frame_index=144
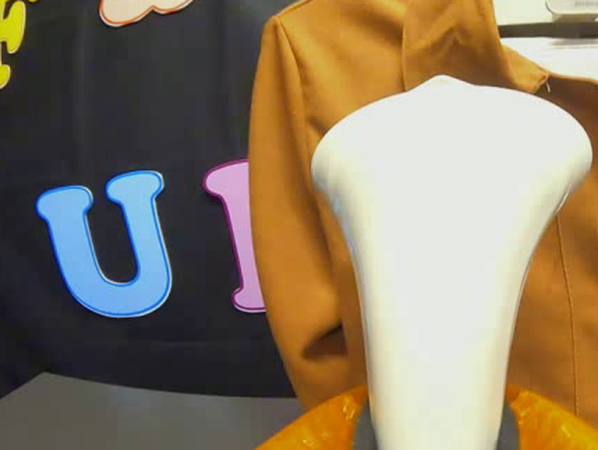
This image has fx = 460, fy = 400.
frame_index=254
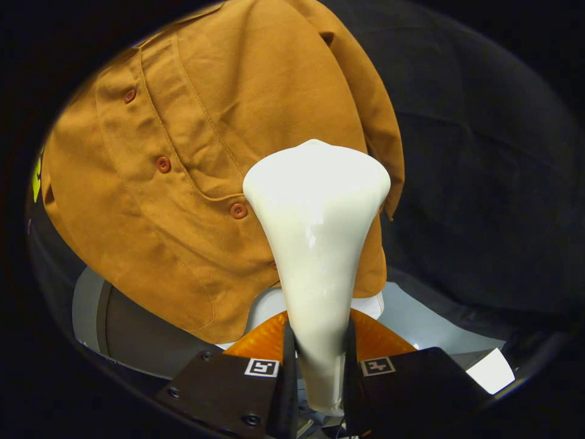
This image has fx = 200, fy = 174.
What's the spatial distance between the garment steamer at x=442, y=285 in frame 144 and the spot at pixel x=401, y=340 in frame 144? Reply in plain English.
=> From the garment steamer at x=442, y=285 in frame 144 to the spot at pixel x=401, y=340 in frame 144 it is 2.0cm.
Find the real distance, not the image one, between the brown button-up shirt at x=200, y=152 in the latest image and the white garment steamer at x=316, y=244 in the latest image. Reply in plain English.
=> Between the brown button-up shirt at x=200, y=152 in the latest image and the white garment steamer at x=316, y=244 in the latest image, the distance is 11.4cm.
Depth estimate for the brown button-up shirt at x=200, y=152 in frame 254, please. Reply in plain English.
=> The camera sees the brown button-up shirt at x=200, y=152 in frame 254 at a depth of 13.3cm.
